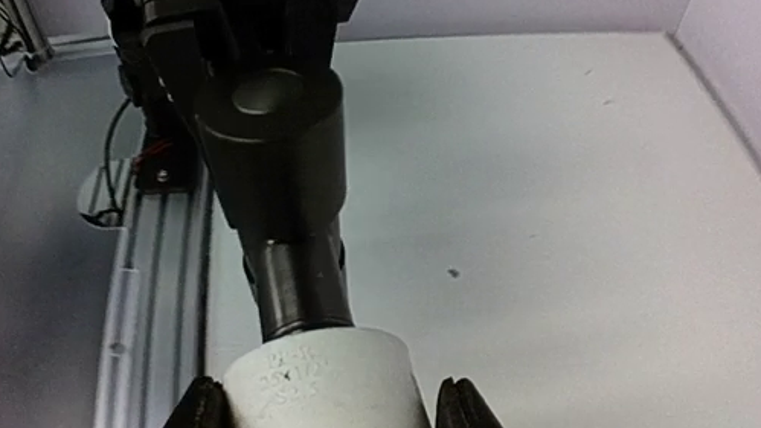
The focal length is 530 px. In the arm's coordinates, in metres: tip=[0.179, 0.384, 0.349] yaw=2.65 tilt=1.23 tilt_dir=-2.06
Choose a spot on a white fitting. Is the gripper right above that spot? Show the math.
White fitting: pixel (328, 395)
Spot straight below the gripper: (364, 401)
Offset right in the picture ≈ -0.006 m
Offset up in the picture ≈ -0.004 m
Picture right, in the arm's axes = (cos(yaw), sin(yaw)) = (cos(2.65), sin(2.65)) = (-0.882, 0.472)
Picture up, in the arm's axes = (-sin(yaw), cos(yaw)) = (-0.472, -0.882)
Move = offset right · picture right + offset up · picture up = -0.006 · (-0.882, 0.472) + (-0.004) · (-0.472, -0.882) = (0.007, 0.001) m
New position = tip + move = (0.179, 0.384) + (0.007, 0.001) = (0.186, 0.385) m
Distance to move = √(0.007² + 0.001²) = 0.007 m
Lined up (within 0.02 m)? 0.007 < 0.02, so yes
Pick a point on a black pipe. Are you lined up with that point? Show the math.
Black pipe: pixel (276, 171)
Spot straight below the gripper: (364, 401)
Offset right in the picture ≈ -0.017 m
Offset up in the picture ≈ 0.035 m
Picture right, in the arm's axes = (cos(yaw), sin(yaw)) = (cos(2.65), sin(2.65)) = (-0.882, 0.472)
Picture up, in the arm's axes = (-sin(yaw), cos(yaw)) = (-0.472, -0.882)
Move = offset right · picture right + offset up · picture up = -0.017 · (-0.882, 0.472) + 0.035 · (-0.472, -0.882) = (-0.002, -0.039) m
New position = tip + move = (0.179, 0.384) + (-0.002, -0.039) = (0.177, 0.345) m
Distance to move = √((-0.002)² + (-0.039)²) = 0.039 m
Lined up (within 0.02 m)? 0.039 ≥ 0.02, so no
